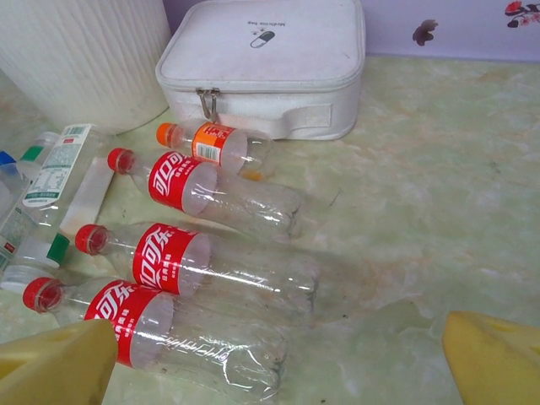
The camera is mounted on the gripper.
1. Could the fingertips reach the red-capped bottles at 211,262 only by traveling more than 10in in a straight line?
no
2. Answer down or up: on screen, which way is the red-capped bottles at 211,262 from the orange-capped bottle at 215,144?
down
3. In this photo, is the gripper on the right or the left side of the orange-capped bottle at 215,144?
right
